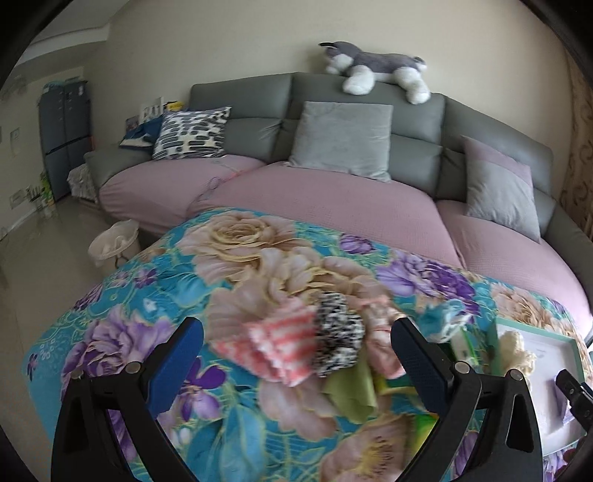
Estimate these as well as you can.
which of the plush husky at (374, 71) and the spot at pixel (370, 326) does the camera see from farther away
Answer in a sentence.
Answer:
Of the plush husky at (374, 71) and the spot at pixel (370, 326), the more distant from the viewpoint is the plush husky at (374, 71).
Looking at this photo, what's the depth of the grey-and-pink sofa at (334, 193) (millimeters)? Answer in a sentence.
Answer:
The grey-and-pink sofa at (334, 193) has a depth from the camera of 625 mm.
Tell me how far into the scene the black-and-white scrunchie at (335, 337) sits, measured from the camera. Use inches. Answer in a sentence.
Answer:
The black-and-white scrunchie at (335, 337) has a depth from the camera of 7.8 in.
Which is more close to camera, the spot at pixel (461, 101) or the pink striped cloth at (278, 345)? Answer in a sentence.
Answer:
Looking at the spot at pixel (461, 101) and the pink striped cloth at (278, 345), what sits nearer the lens is the pink striped cloth at (278, 345).
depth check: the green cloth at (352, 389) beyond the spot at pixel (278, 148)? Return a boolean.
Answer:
false
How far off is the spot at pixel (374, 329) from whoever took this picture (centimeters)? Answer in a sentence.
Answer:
Looking through the camera, the spot at pixel (374, 329) is about 20.9 cm away.
